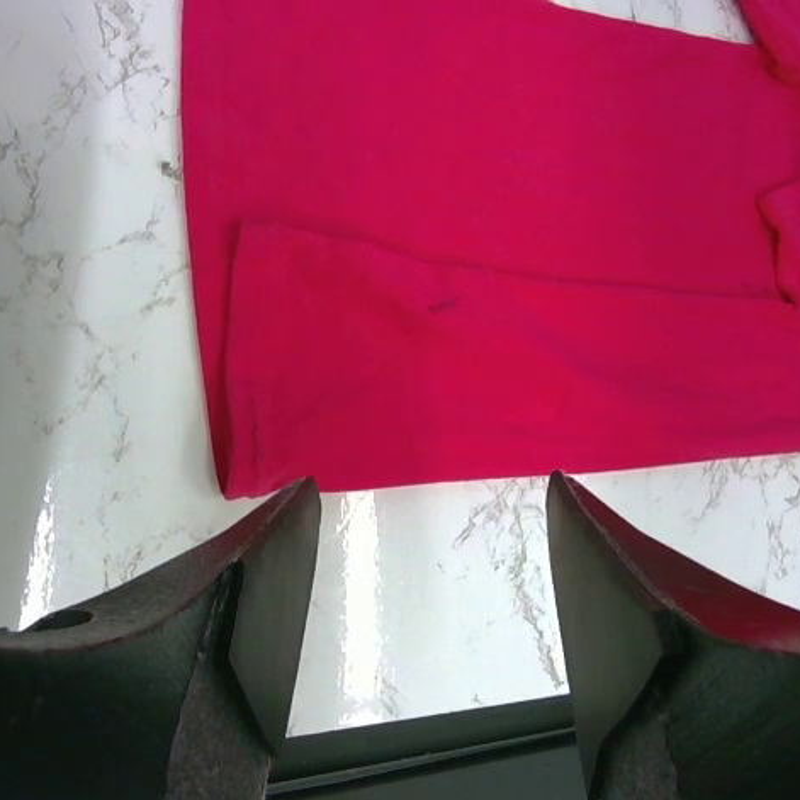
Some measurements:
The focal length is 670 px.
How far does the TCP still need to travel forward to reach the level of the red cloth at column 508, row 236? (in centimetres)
Along where the gripper points, the separation between its tips and the red cloth at column 508, row 236 is 25.6 cm.
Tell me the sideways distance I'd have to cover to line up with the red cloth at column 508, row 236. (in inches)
Lining my fingers up with the red cloth at column 508, row 236 takes a sideways move of 1.8 in right.
